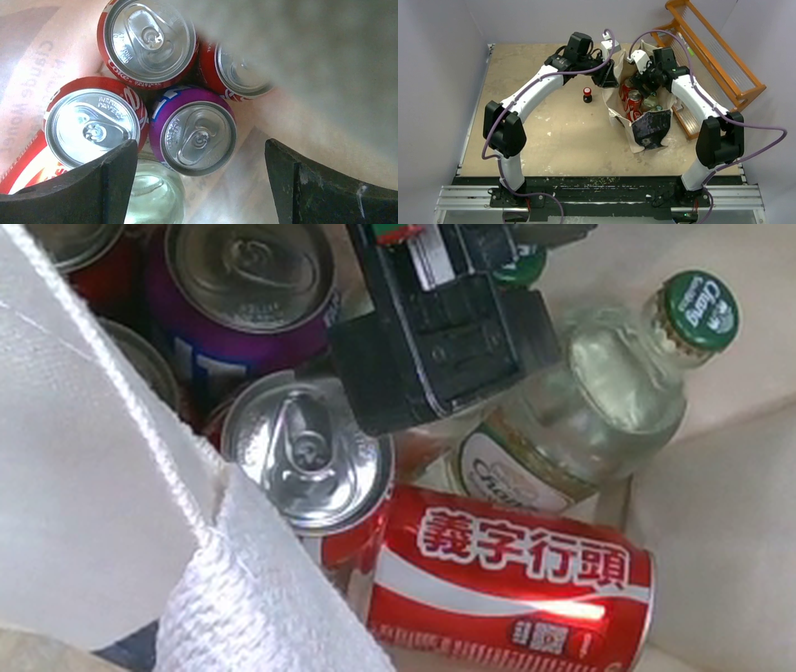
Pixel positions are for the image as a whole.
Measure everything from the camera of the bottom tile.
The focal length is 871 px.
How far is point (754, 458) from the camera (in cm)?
35.4
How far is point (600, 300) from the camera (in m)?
0.317
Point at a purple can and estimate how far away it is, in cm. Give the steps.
Location: (244, 273)
Opposite edges: (162, 329), (328, 242)
Apparent span = sqrt((328 - 162)**2 + (329 - 242)**2) = 187 px
Actual span ~ 6.2 cm
Distance from the camera = focal length * actual span / apparent span = 871 * 6.2 / 187 = 28.9 cm
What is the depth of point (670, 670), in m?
0.370
